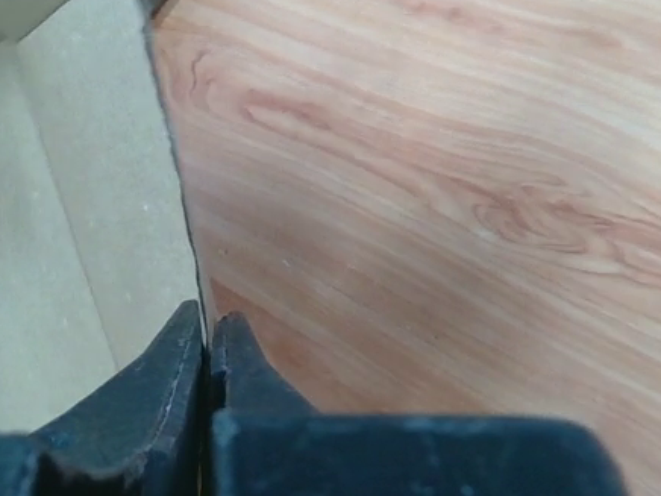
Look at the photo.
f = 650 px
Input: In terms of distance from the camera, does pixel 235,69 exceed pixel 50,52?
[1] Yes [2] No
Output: 1
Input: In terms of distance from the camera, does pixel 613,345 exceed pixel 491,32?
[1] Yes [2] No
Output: 2
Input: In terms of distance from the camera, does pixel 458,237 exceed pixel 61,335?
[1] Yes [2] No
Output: 1
